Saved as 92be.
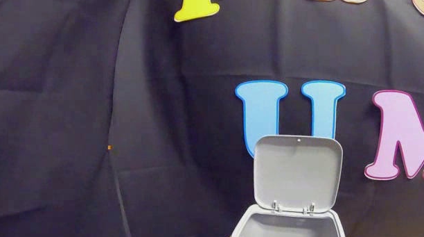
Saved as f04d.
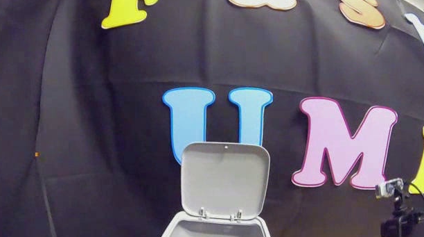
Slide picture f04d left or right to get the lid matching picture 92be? Right.
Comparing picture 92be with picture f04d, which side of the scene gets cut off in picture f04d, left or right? Left.
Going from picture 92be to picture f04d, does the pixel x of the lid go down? Yes.
